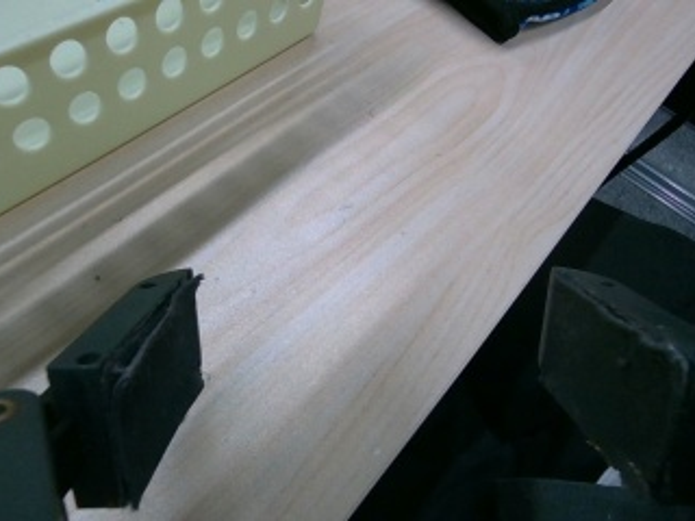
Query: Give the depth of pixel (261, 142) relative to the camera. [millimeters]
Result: 159 millimeters.
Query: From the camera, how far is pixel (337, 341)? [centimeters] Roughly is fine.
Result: 13 centimeters.
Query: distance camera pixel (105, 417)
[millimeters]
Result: 61 millimeters.
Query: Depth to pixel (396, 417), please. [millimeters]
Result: 122 millimeters.
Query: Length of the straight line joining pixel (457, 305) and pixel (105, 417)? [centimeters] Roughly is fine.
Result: 10 centimeters.
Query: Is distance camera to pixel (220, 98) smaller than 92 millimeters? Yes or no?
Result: No.
